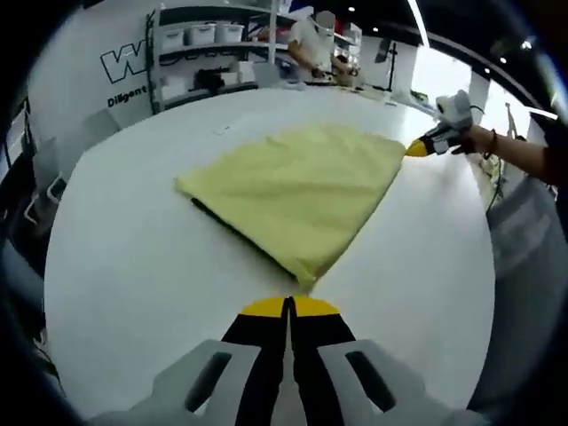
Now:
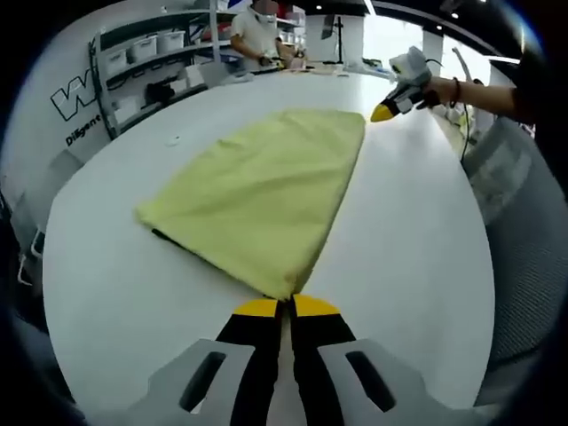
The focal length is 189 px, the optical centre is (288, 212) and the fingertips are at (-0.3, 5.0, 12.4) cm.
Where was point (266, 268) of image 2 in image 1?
[294, 256]
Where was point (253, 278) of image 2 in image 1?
[282, 260]
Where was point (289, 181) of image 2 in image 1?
[324, 188]
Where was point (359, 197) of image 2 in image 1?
[386, 219]
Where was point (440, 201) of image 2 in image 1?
[458, 243]
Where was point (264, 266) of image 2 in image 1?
[292, 254]
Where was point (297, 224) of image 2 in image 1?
[325, 226]
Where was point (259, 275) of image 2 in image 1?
[287, 260]
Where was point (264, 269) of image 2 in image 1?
[292, 256]
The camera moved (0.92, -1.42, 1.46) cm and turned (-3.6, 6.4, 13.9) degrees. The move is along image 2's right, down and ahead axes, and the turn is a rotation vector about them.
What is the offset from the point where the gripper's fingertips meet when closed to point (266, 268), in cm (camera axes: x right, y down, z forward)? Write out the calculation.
Match in image 1: (294, 256)
Lens distortion: small
Corrected for the turn = (294, 256) rotated by (3.6, -6.4, -13.9) degrees = (282, 244)
Disparity in y = 244 − 268 = -24 px
Pixels from centre = 244 − 212 = 32 px
Depth = (focal length × move down − pixels from centre × move ahead) ÷ disparity = (189 × (-1.42) − 32 × 1.46) ÷ (-24) = (-268.38 − 46.72) ÷ (-24) = -315.1 ÷ (-24) = 13.1 cm
Right of the camera = (x − centre x) × depth ÷ focal length = (266 − 288) × 13.1 ÷ 189 = -1.5 cm
Down from the camera = (y − centre y) × depth ÷ focal length = (268 − 212) × 13.1 ÷ 189 = 3.9 cm
Offset = (right, down, depth) − fingertips = (-1.5, 3.9, 13.1) − (-0.3, 5.0, 12.4) = (-1.2, -1.1, 0.7) cm
Between the fingers? maybe
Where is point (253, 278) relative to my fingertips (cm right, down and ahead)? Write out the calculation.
Match in image 1: (282, 260)
Lens distortion: too large to triangulate
Depth by eye ≈ 13.0 cm
Right of the camera ≈ -2.5 cm
Down from the camera ≈ 4.8 cm
Offset = (right, down, depth) − fingertips = (-2.5, 4.8, 13.0) − (-0.3, 5.0, 12.4) = (-2.2, -0.2, 0.6) cm
Between the fingers? maybe
